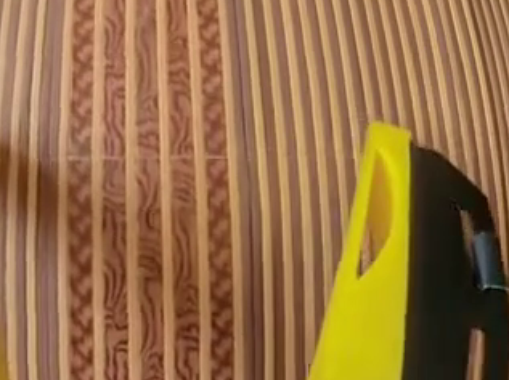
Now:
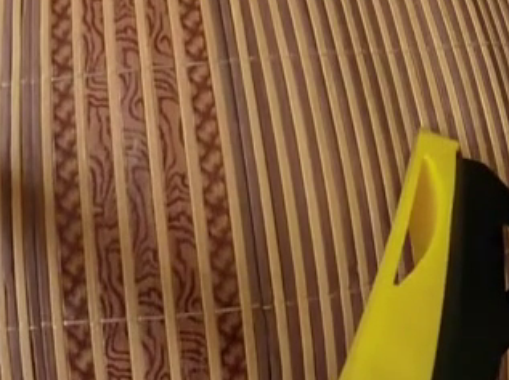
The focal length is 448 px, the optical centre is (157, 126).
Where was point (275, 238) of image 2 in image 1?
[256, 117]
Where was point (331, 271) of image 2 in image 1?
[304, 153]
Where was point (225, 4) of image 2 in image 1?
out of view
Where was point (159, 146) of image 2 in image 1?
[162, 31]
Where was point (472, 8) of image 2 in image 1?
out of view
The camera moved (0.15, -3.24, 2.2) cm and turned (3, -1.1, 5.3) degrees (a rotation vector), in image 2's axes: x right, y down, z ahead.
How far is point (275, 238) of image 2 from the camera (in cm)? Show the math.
In image 1: (256, 117)
Lens distortion: small
With the camera's turn undone = (256, 117) rotated by (-3, 1.1, -5.3) degrees = (265, 131)
Disparity in y = 131 - 238 = -107 px
Pixels from centre = 131 - 126 = 5 px
Depth = (focal length * move down - pixels from centre * move ahead) / disparity = (448 * (-3.24) - 5 * 2.2) / (-107) = (-1451.52 - 11) / (-107) = -1462.52 / (-107) = 13.7 cm
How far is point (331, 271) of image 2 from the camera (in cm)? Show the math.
In image 1: (304, 153)
Lens distortion: too large to triangulate
Estimated depth ~ 12.8 cm
